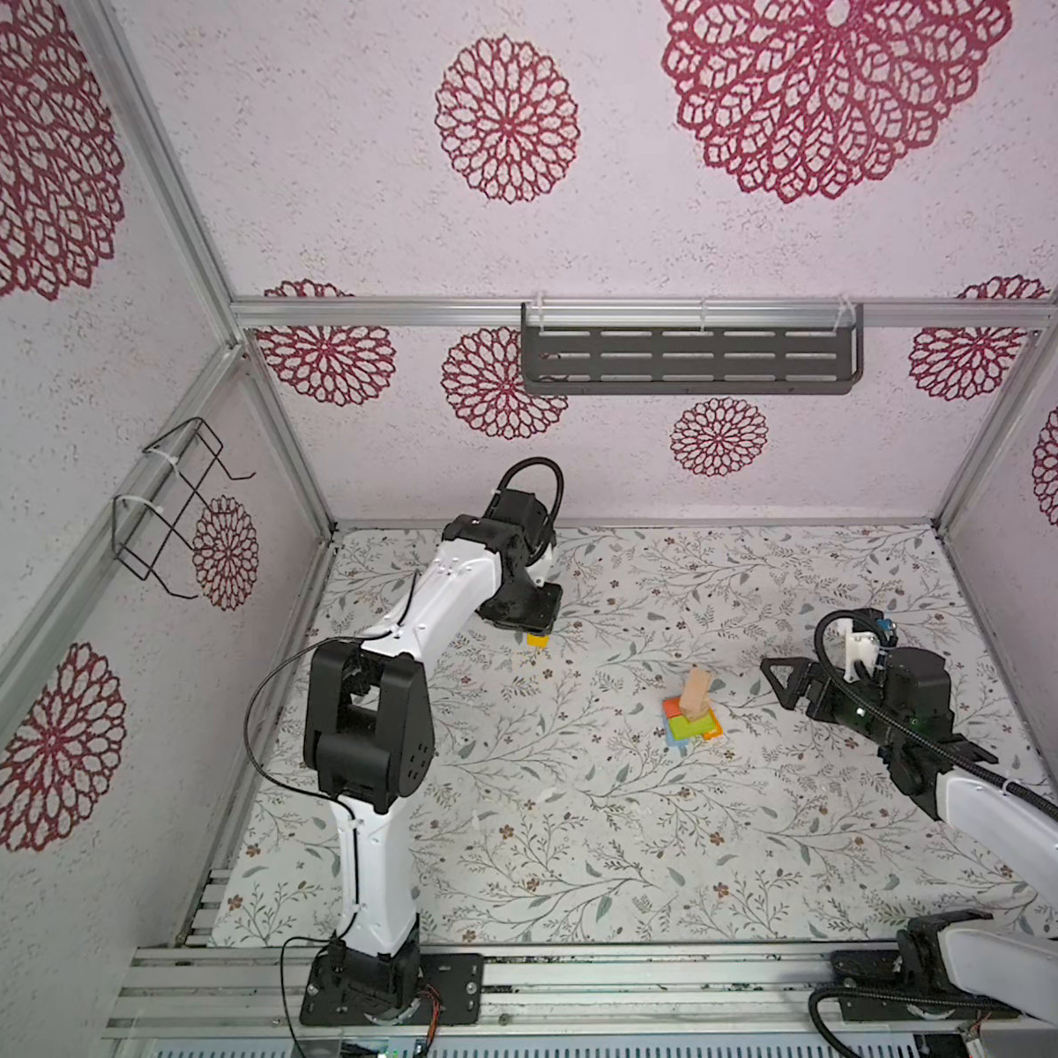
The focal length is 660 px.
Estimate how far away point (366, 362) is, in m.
1.02
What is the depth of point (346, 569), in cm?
117.3
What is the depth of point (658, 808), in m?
0.90
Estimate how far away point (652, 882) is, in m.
0.83
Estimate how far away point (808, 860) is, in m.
0.85
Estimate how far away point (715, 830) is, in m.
0.88
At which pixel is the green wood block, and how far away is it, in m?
(682, 728), 0.947 m
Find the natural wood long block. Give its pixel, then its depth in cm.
(695, 698), 89.0 cm
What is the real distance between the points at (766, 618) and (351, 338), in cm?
79.3
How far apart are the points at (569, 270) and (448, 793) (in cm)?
74.9
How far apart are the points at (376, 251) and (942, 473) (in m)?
1.01
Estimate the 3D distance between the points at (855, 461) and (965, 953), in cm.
81.4
